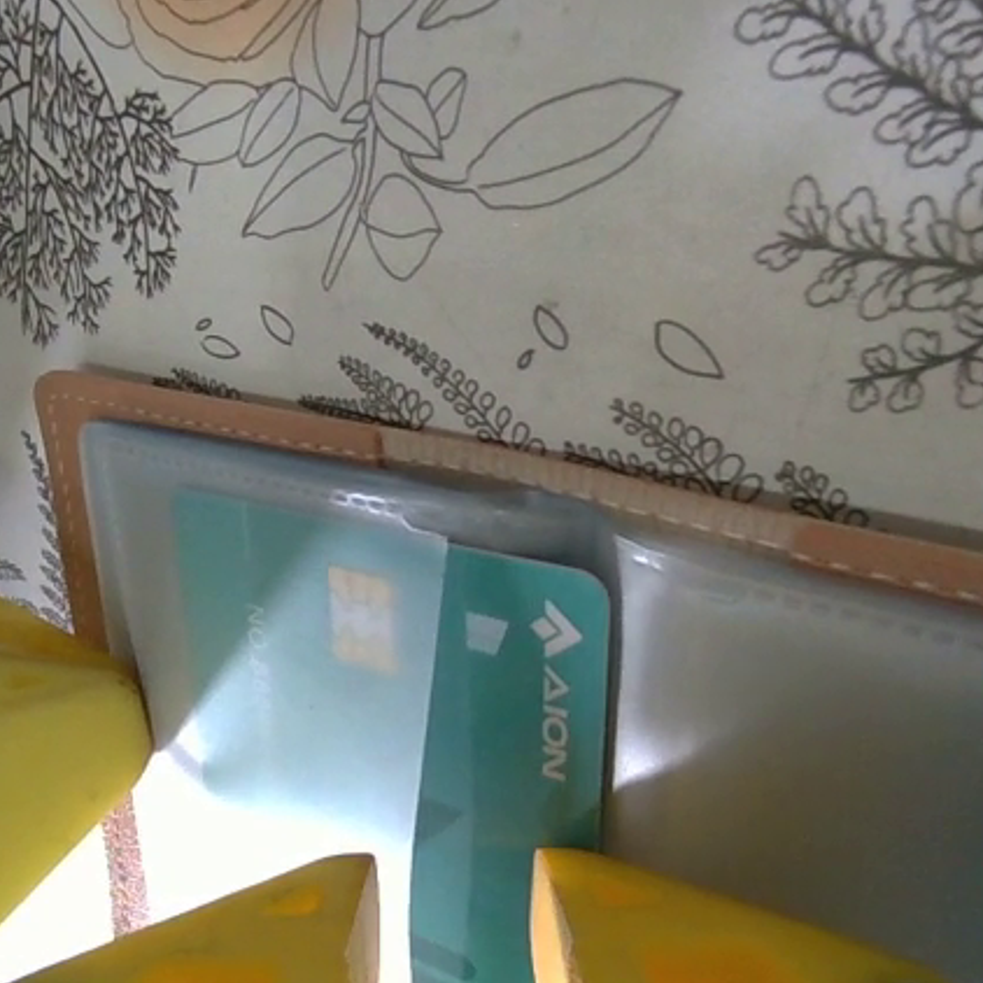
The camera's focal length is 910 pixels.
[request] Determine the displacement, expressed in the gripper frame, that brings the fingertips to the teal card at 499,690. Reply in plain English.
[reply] 0.4 cm to the right, 1.8 cm up and 1.1 cm forward from the fingertips.
